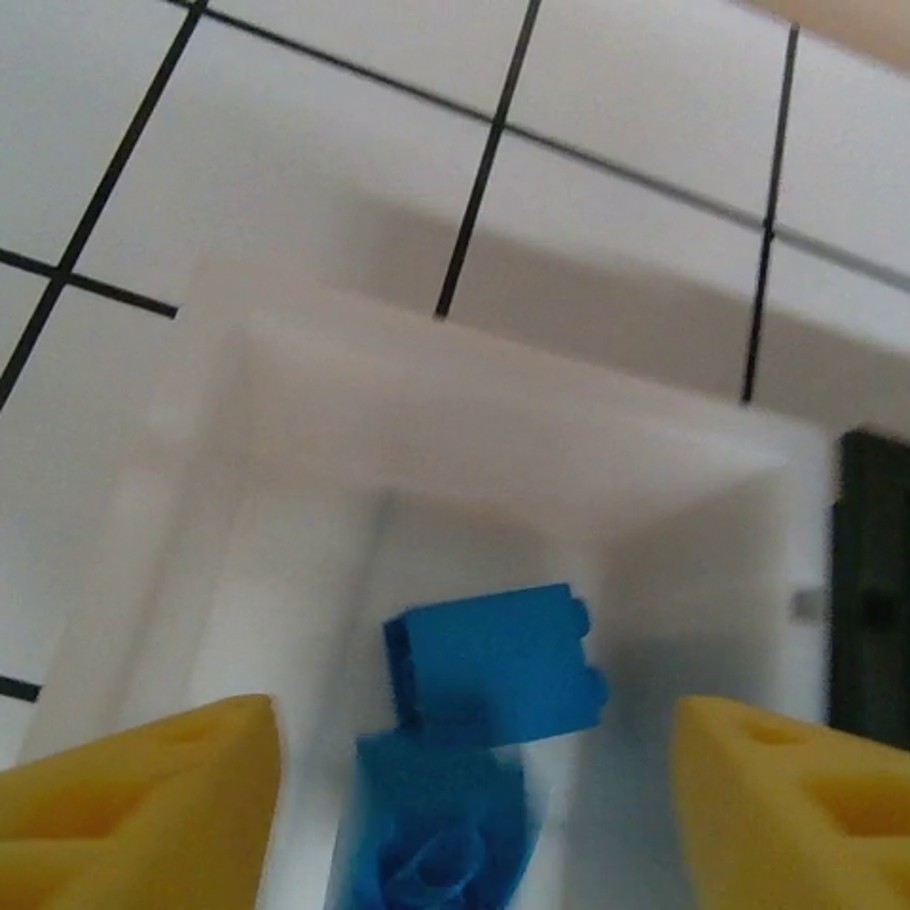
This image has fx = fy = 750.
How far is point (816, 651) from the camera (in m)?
0.129
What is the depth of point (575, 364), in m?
0.135
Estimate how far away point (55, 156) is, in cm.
20.7
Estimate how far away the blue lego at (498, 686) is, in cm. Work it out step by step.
Actual size: about 3.1 cm
Edge pixels: (483, 596), (508, 743)
Apparent size = sqrt((508 - 483)^2 + (743 - 596)^2) = 149 px
Distance from the camera = focal length * actual size / apparent size = 750 * 3.1 / 149 = 15.6 cm
